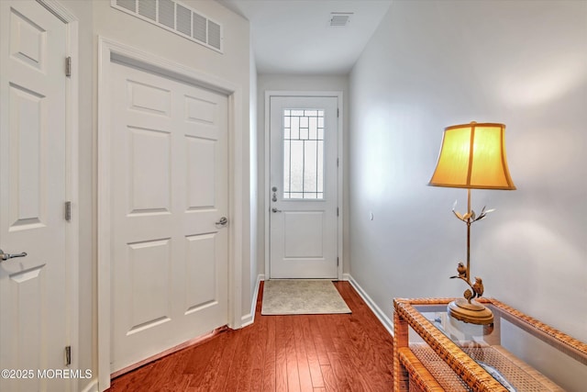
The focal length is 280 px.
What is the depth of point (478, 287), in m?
1.009
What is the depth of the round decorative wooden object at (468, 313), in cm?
100.5
